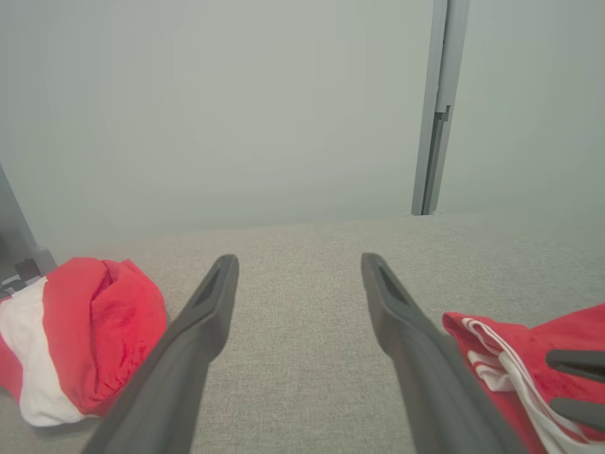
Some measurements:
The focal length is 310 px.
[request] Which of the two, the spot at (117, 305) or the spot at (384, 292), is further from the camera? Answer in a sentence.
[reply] The spot at (117, 305) is the more distant one.
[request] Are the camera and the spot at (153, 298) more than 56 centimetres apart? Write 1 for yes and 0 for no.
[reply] 0
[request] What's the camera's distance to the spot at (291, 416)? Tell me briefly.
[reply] Around 19.9 centimetres.
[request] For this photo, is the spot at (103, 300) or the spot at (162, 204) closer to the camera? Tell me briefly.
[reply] the spot at (103, 300)
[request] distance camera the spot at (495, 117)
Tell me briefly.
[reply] Depth: 71.3 centimetres.
